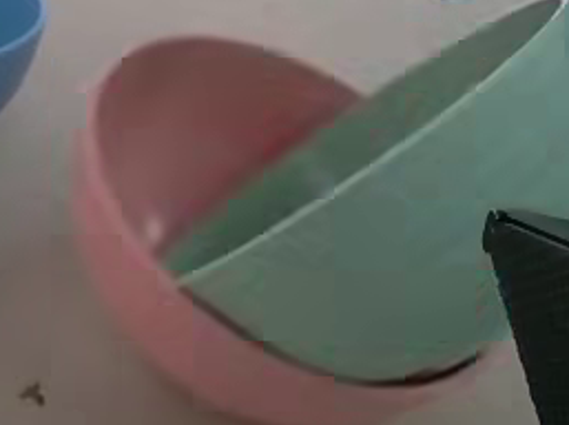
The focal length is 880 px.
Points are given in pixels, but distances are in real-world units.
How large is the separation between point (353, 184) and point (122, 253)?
0.204 ft

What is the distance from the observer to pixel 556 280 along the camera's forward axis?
9.5 cm

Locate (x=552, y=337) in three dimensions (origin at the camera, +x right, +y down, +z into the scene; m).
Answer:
(0.027, 0.013, 0.097)

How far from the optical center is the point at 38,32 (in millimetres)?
318

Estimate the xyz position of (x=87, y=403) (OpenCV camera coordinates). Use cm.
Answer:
(-5.6, 5.5, 24.5)

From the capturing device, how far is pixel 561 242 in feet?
0.31

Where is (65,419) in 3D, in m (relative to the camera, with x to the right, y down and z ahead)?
(-0.060, 0.058, 0.238)

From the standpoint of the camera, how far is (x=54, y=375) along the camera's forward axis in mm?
251

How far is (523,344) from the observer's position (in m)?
0.10

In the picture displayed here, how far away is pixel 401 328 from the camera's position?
210mm

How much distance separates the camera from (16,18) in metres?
0.35

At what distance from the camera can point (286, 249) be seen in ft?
0.65

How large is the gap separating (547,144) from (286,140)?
0.12 m

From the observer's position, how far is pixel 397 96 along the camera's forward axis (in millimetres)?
275
